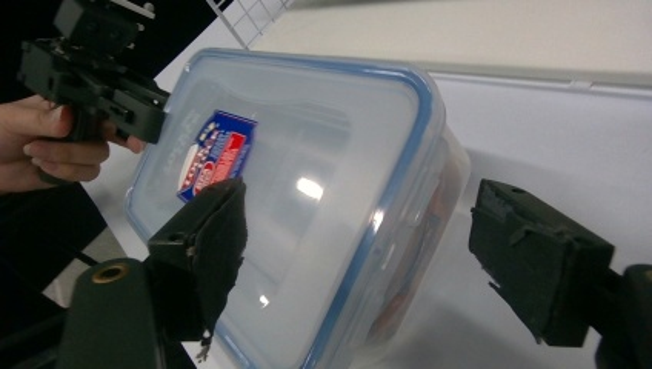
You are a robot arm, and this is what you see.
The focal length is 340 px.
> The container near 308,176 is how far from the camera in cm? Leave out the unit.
14.7
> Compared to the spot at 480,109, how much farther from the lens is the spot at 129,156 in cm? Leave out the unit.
20.3
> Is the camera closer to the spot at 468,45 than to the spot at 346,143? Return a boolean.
false
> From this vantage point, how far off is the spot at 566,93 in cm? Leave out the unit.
19.1
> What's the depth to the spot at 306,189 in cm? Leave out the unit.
14.5
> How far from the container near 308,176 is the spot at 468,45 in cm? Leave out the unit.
16.4
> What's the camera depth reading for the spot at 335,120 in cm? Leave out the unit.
14.6
